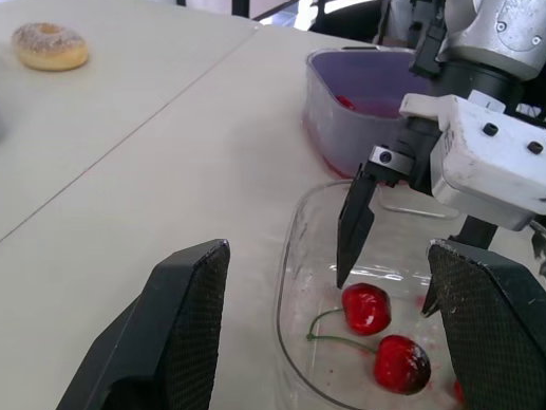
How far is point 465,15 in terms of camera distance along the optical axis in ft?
0.639

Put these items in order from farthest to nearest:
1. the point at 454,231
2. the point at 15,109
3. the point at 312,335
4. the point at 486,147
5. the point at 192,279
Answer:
the point at 15,109, the point at 454,231, the point at 312,335, the point at 486,147, the point at 192,279

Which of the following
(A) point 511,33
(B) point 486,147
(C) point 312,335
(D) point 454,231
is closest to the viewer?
(B) point 486,147

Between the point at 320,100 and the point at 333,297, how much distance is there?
0.183m

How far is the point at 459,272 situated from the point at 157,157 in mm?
345

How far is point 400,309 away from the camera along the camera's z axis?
274mm

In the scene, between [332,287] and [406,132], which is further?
[332,287]

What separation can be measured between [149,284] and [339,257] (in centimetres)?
19.0

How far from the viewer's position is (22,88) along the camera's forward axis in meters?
0.481

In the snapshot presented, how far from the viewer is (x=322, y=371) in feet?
0.778

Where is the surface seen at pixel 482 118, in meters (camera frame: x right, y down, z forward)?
(0.080, -0.033, 0.156)

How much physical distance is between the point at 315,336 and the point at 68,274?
17.1cm

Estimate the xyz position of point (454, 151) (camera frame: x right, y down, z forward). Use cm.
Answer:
(6.3, -1.9, 14.2)

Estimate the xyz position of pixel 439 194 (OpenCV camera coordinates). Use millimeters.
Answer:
(63, -4, 154)

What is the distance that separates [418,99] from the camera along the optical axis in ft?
0.664

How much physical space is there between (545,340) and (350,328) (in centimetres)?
20.9

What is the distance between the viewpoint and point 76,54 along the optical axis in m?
0.518

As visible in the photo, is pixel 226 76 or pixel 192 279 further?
pixel 226 76

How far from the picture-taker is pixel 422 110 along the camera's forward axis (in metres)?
0.198

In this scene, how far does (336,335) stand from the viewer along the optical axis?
0.838 feet

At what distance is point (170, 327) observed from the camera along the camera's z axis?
0.208 feet

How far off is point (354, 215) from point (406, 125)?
5.7 cm
